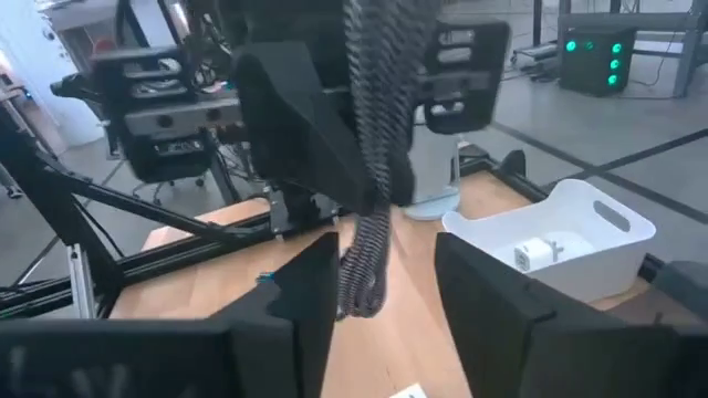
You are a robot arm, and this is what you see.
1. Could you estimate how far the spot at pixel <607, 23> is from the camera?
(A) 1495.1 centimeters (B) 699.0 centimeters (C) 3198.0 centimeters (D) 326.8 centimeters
(D)
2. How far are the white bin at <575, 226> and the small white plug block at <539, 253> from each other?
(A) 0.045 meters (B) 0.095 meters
(B)
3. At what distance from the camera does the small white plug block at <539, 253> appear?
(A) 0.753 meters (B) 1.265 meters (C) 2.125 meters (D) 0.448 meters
(D)
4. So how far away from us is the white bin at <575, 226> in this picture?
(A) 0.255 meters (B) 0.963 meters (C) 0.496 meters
(C)
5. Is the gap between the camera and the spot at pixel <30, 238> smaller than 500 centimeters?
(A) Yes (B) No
(A)
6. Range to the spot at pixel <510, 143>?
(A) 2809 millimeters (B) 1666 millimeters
(A)
